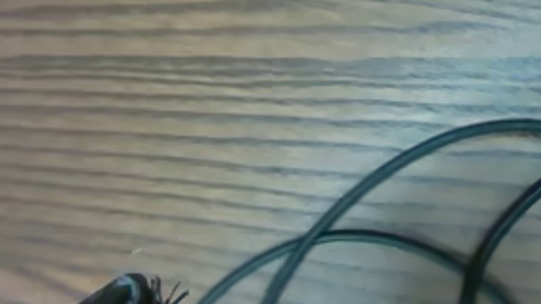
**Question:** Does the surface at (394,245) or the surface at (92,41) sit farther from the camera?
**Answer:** the surface at (92,41)

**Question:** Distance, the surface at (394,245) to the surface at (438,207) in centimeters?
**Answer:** approximately 2.0 cm

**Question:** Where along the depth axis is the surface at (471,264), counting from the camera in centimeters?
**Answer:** approximately 21.1 cm

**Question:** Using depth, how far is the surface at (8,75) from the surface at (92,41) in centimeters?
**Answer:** approximately 3.9 cm

